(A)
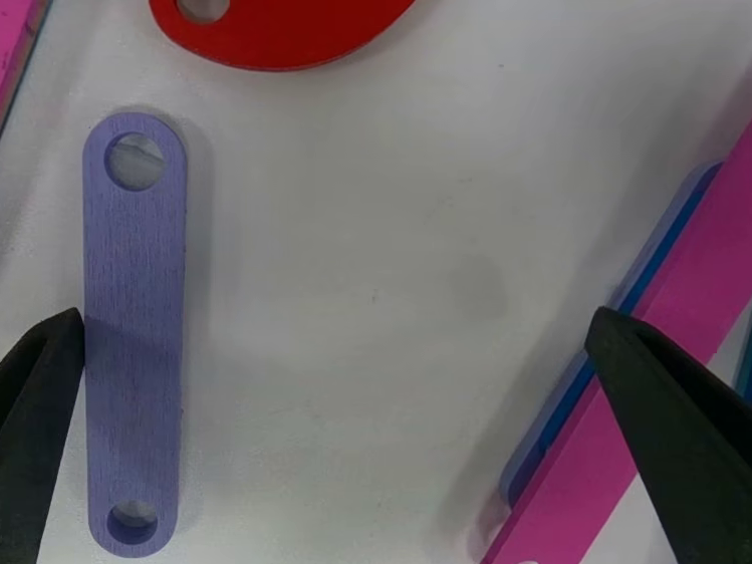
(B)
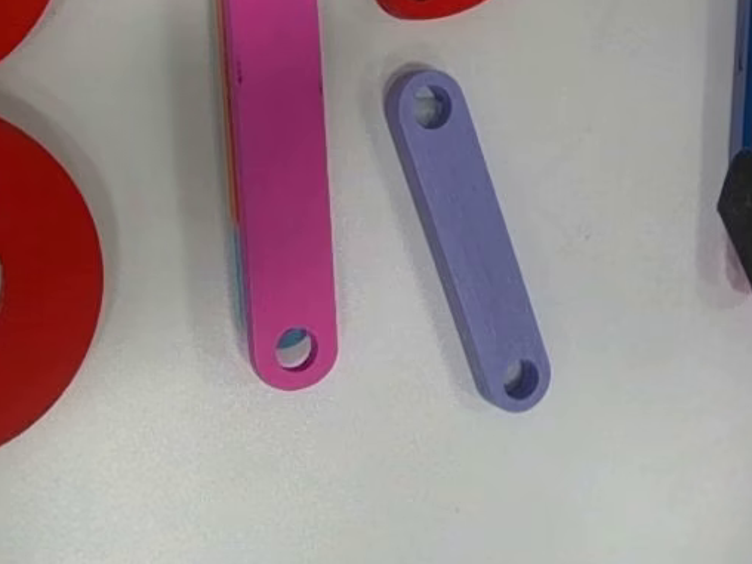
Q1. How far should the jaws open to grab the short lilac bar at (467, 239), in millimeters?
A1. About 19 mm

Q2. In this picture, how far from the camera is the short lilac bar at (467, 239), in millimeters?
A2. About 224 mm

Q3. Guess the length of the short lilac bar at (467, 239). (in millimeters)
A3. About 88 mm

